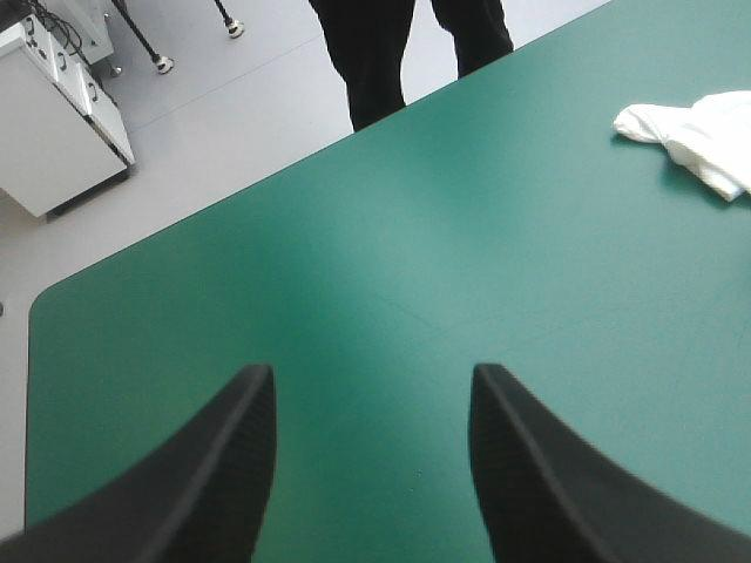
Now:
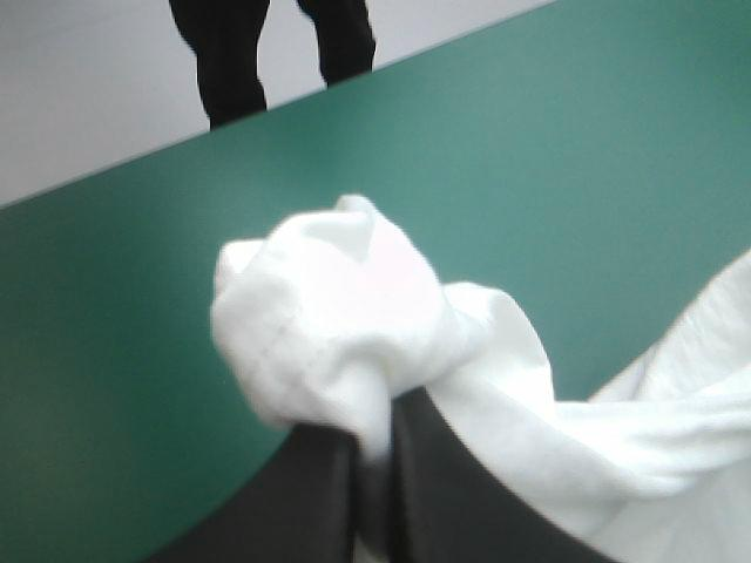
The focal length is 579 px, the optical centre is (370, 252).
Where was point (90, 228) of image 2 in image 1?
[272, 222]
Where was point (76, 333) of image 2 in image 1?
[265, 303]
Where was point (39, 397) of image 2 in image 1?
[239, 353]
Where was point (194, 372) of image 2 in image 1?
[359, 330]
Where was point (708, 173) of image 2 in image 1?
out of view
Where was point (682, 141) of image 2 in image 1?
out of view
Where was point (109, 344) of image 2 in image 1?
[290, 311]
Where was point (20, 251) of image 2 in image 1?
[220, 244]
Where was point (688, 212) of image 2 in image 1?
out of view
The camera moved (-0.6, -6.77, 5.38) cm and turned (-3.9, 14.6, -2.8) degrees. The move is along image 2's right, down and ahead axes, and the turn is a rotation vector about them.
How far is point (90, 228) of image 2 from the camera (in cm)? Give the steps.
Same point in image 1: (272, 222)
Lens distortion: small
With the camera's turn undone = (272, 222) rotated by (3.9, -14.6, 2.8) degrees = (111, 169)
Parallax in y = 169 - 228 = -59 px
Pixels from centre = 169 - 252 = -83 px
Depth = (focal length * move down - pixels from centre * move ahead) / parallax = (579 * (-6.77) - (-83) * 5.38) / (-59) = (-3919.83 - (-446.54)) / (-59) = -3473.29 / (-59) = 58.9 cm
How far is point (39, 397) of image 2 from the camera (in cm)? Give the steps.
Same point in image 1: (239, 353)
Lens distortion: small
With the camera's turn undone = (239, 353) rotated by (3.9, -14.6, 2.8) degrees = (68, 310)
Parallax in y = 310 - 397 = -87 px
Pixels from centre = 310 - 252 = 58 px
Depth = (focal length * move down - pixels from centre * move ahead) / parallax = (579 * (-6.77) - 58 * 5.38) / (-87) = (-3919.83 - 312.04) / (-87) = -4231.87 / (-87) = 48.6 cm
